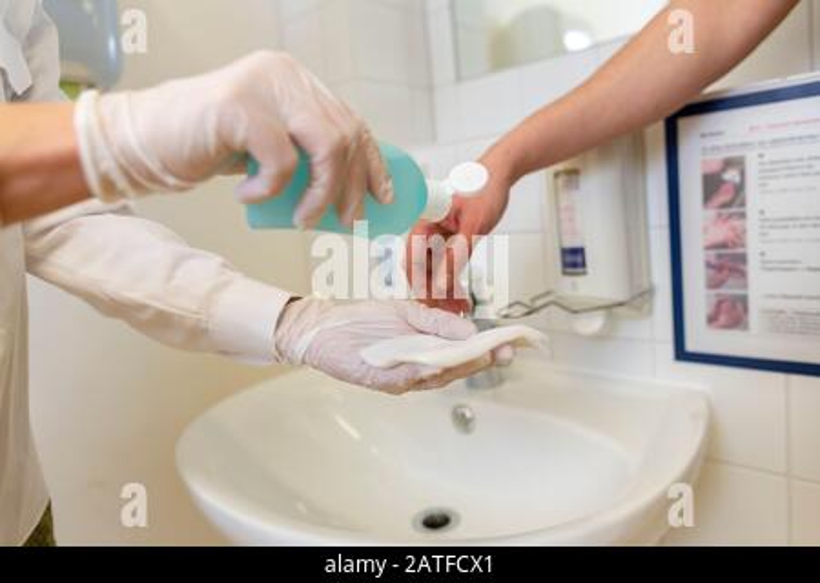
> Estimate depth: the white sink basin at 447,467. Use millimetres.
Around 878 millimetres.
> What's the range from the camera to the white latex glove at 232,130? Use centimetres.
Around 44.8 centimetres.
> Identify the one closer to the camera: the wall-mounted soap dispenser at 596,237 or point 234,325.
Point 234,325.
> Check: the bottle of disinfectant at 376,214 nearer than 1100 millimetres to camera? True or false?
True.
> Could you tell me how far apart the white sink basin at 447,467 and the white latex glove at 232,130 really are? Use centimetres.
Around 54.0 centimetres.
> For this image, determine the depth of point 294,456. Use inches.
Around 35.0 inches.
